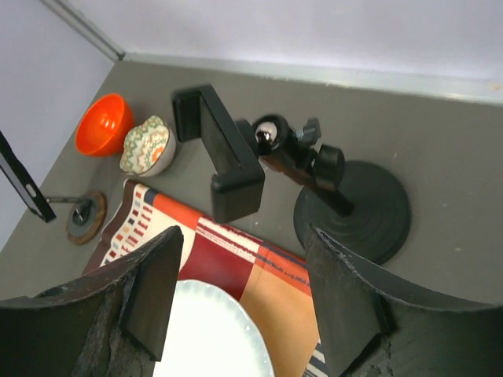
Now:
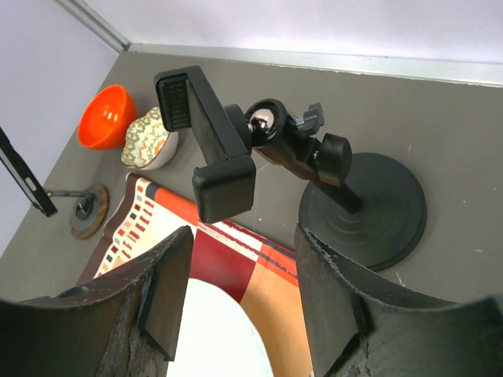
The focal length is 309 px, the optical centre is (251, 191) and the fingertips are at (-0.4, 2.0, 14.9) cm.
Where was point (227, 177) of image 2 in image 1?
[240, 183]
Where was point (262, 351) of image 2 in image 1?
[261, 347]
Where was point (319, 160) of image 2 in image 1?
[316, 168]
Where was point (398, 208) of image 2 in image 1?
[386, 211]
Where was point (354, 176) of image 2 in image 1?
[345, 182]
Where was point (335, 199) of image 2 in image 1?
[328, 203]
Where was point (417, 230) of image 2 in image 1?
[403, 231]
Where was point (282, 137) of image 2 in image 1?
[283, 148]
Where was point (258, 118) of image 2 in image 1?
[263, 130]
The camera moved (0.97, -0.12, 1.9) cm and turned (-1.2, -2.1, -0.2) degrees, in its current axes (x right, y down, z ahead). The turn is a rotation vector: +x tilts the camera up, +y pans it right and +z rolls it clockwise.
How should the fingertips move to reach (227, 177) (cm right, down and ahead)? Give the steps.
In image 1: (240, 183)
Lens distortion: small
Without the rotation = (240, 183) rotated by (1.2, 2.1, 0.2) degrees = (251, 177)
Disparity in x = 251 - 227 = 24 px
Pixels from centre = 251 - 251 = 0 px
Depth = (focal length · move right - pixels from centre · move ahead) / disparity = (309 · 0.97 - 0 · 1.9) / 24 = (299.73 - 0) / 24 = 299.73 / 24 = 12.5 cm
Right of the camera = (x - centre x) · depth / focal length = (227 - 251) · 12.5 / 309 = -1.0 cm
Down from the camera = (y - centre y) · depth / focal length = (177 - 191) · 12.5 / 309 = -0.6 cm
Offset = (right, down, depth) - fingertips = (-1.0, -0.6, 12.5) - (-0.4, 2.0, 14.9) = (-0.6, -2.6, -2.4) cm
Between the fingers? no
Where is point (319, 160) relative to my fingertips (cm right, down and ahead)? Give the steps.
In image 1: (316, 168)
Lens distortion: small
Without the rotation = (316, 168) rotated by (1.2, 2.1, 0.2) degrees = (328, 162)
Disparity in x = 328 - 319 = 9 px, too small to triangulate
Depth ≈ 16.1 cm
Right of the camera = (x - centre x) · depth / focal length = (319 - 251) · 16.1 / 309 = 3.5 cm
Down from the camera = (y - centre y) · depth / focal length = (160 - 191) · 16.1 / 309 = -1.6 cm
Offset = (right, down, depth) - fingertips = (3.5, -1.6, 16.1) - (-0.4, 2.0, 14.9) = (3.9, -3.6, 1.2) cm
Between the fingers? no
